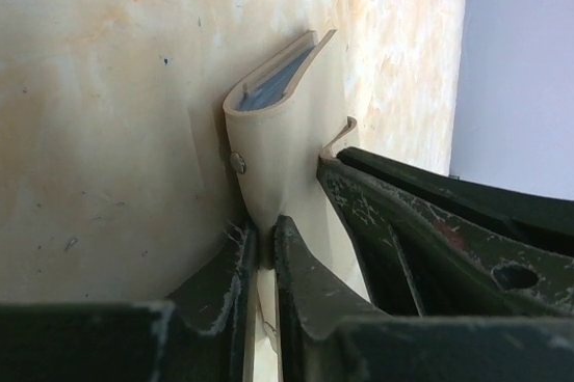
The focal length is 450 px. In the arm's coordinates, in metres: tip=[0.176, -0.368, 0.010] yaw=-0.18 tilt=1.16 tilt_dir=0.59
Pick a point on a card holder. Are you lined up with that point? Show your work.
Card holder: pixel (279, 135)
Where the gripper would land if lowered straight down: (244, 220)
Gap right in the picture ≈ -0.014 m, ignoring height (the point only appears right of the landing spot because of the viewpoint)
Gap up in the picture ≈ 0.032 m
Picture right, in the arm's axes = (cos(yaw), sin(yaw)) = (cos(-0.18), sin(-0.18)) = (0.984, -0.179)
Picture up, in the arm's axes = (-sin(yaw), cos(yaw)) = (0.179, 0.984)
Move = gap right × picture right + gap up × picture up = -0.014 × (0.984, -0.179) + 0.032 × (0.179, 0.984) = (-0.008, 0.034) m
Goal = tip + move = (0.176, -0.368) + (-0.008, 0.034) = (0.168, -0.334) m
Distance to move = √((-0.008)² + 0.034²) = 0.035 m
Lined up (within 0.02 m)? 0.035 ≥ 0.02, so no
